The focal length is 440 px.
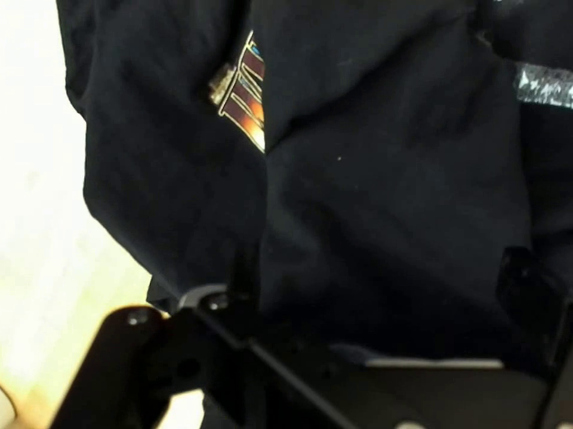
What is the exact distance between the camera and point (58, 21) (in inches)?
11.36

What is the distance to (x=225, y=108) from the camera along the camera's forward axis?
263 millimetres

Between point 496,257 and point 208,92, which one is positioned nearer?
point 496,257

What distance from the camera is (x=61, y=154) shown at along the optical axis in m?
0.35

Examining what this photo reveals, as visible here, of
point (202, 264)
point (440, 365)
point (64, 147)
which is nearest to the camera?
point (440, 365)

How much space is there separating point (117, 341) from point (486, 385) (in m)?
0.08

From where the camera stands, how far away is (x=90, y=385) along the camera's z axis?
0.290ft

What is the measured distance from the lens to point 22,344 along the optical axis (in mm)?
510

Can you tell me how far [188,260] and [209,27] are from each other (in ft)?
0.44

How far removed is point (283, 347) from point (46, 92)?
324 millimetres

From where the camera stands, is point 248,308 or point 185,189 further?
point 185,189

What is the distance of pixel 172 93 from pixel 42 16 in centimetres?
12.8

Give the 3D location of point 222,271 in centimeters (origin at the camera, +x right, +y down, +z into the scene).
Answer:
(-3.8, 3.4, 26.0)

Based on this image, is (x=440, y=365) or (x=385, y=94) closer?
(x=440, y=365)

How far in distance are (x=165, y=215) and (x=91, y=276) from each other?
0.19 metres

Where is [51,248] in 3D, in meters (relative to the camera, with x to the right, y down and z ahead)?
(-0.216, 0.031, 0.412)

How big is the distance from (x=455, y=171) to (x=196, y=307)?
0.13m

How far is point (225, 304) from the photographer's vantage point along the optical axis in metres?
0.12

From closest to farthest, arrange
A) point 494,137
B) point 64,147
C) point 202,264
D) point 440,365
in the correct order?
point 440,365, point 494,137, point 202,264, point 64,147

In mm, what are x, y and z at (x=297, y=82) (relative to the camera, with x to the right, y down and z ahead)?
(5, -62, 205)

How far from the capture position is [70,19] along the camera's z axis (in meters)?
0.28

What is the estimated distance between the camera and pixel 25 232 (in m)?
0.42

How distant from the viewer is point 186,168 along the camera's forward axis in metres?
0.26
